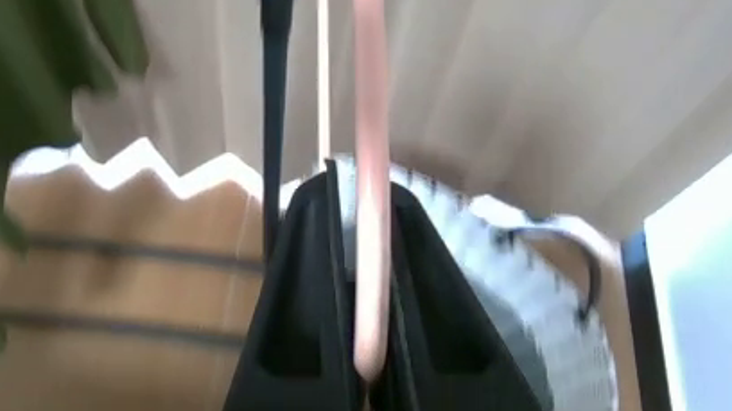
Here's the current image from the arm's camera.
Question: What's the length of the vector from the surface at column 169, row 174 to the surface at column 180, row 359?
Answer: 371 mm

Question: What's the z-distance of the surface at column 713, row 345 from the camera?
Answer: 1006 mm

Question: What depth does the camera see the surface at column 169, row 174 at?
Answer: 1150 mm

